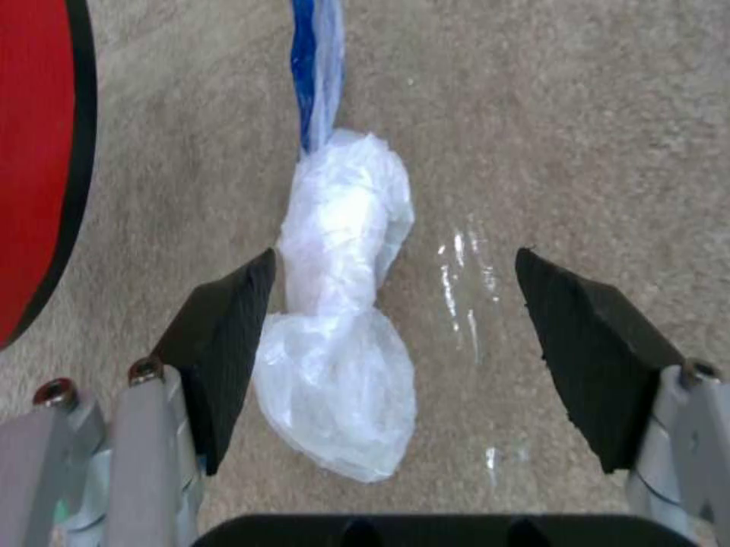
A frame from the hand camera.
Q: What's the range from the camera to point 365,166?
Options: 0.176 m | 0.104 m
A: 0.176 m
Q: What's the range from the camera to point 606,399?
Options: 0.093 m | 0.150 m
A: 0.093 m
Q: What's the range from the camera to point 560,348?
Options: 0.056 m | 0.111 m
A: 0.111 m
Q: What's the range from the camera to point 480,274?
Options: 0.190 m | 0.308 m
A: 0.190 m
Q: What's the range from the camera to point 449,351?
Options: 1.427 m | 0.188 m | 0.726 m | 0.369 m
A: 0.188 m
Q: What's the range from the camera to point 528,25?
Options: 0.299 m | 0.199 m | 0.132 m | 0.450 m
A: 0.199 m
